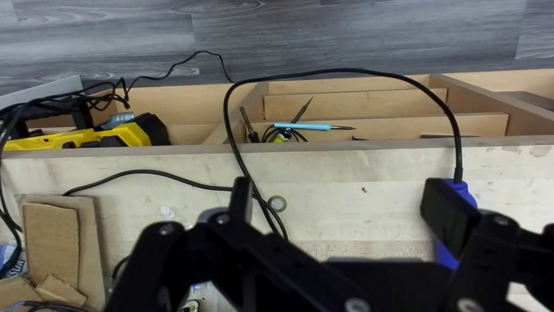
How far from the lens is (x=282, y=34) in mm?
1239

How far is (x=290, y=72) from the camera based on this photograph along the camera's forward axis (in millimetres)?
1287

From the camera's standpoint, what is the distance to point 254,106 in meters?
0.917

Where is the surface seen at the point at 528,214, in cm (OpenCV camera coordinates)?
(32.2, 7.4, 41.1)

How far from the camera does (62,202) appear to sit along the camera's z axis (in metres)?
0.441

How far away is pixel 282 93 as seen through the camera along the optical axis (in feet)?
3.648

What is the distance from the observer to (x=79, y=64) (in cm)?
135.0

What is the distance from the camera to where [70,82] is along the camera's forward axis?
1.273m

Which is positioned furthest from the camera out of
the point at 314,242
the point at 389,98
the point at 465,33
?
the point at 465,33

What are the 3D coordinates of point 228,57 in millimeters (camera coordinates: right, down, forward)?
(-206, -402, 1289)

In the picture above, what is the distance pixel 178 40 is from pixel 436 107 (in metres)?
0.991

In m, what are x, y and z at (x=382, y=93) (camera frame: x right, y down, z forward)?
(0.327, -0.200, 1.005)

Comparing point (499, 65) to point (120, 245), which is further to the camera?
point (499, 65)

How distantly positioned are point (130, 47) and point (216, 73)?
364 millimetres

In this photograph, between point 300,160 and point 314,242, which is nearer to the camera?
point 300,160

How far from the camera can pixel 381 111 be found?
1.022 m

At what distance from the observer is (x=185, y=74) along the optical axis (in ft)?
4.357

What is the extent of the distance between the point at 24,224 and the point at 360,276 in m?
0.510

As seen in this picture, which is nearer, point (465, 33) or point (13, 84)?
point (465, 33)

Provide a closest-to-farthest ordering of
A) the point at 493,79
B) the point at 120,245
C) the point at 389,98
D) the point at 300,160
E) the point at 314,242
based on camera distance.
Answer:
the point at 300,160 < the point at 314,242 < the point at 120,245 < the point at 389,98 < the point at 493,79

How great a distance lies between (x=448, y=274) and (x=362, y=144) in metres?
0.332

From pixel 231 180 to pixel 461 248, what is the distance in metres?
0.330

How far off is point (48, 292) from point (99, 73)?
112.4 centimetres
